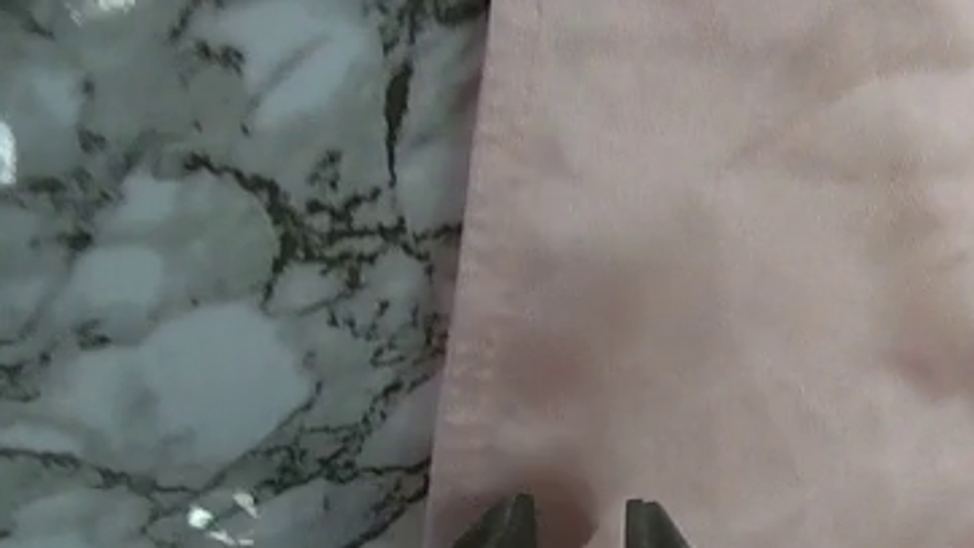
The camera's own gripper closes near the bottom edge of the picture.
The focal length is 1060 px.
**Compared with the jaws, is the shiny salmon-pink satin napkin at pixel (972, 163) on the left or the right? Format: JSON**
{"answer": "right"}

**distance from camera to the shiny salmon-pink satin napkin (mm)? Format: JSON**
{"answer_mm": 162}

